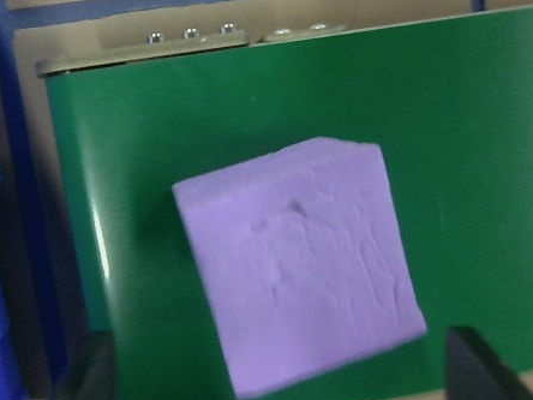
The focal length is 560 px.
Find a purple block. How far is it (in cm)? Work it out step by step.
Location: (301, 258)
Opposite edges: (206, 291), (399, 232)
Span in the image = √((399 − 206)² + (291 − 232)²) = 202 px
True span ≈ 6.0 cm
Depth = focal length × true span ÷ span in the image = 560 × 6.0 ÷ 202 = 16.6 cm
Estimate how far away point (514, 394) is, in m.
0.111
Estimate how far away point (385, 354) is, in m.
0.218
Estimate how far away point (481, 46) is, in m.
0.217
